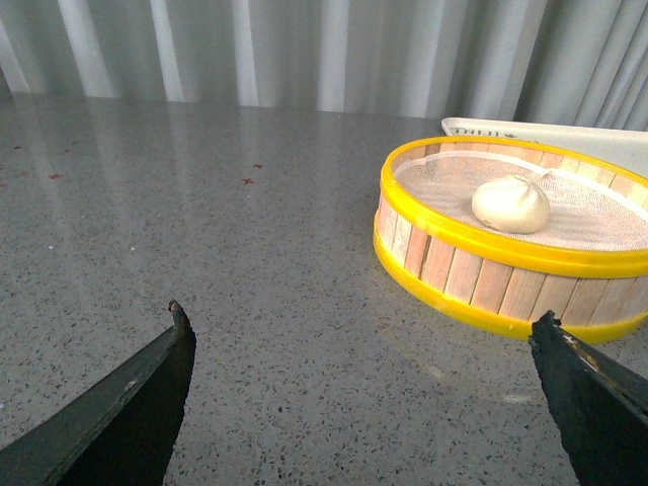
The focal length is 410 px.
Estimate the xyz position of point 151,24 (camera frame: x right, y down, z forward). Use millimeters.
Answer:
(-294, -383, 684)

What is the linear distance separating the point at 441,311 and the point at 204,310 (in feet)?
0.52

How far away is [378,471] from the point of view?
181 mm

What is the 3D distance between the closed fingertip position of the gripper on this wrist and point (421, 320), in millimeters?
177

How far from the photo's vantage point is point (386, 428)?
0.20 metres

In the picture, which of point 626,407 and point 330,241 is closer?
point 626,407

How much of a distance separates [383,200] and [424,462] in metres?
0.18

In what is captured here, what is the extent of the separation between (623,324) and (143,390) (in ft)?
0.94

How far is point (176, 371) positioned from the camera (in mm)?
87

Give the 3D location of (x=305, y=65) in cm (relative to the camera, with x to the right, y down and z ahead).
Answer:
(-3.2, -32.4, 71.1)

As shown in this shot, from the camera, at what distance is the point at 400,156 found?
0.36m

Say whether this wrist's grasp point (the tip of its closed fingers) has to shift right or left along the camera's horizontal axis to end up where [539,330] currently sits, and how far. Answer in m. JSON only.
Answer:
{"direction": "right", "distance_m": 0.044}

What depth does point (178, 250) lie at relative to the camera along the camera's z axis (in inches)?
12.86

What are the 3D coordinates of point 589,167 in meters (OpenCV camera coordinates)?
(0.245, -0.075, 0.368)

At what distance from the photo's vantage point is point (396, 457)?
18.7cm

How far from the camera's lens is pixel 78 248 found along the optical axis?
1.066 feet

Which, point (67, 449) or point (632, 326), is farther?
point (632, 326)

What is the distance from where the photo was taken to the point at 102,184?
43.1cm

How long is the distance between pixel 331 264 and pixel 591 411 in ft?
0.80

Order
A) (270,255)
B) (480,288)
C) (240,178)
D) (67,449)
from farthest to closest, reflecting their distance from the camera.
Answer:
(240,178) > (270,255) > (480,288) > (67,449)

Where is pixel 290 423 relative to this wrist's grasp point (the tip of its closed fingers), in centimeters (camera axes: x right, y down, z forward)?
(-2.5, 6.5, 9.7)

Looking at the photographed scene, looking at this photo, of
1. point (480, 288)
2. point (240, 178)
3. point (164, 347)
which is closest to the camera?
point (164, 347)

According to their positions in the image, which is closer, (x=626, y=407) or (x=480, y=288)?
(x=626, y=407)

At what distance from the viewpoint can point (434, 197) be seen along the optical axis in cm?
36.4

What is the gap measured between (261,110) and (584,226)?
0.57 meters

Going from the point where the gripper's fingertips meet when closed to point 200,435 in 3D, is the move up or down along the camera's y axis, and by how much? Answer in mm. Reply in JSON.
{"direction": "down", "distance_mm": 68}

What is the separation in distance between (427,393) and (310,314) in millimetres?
89
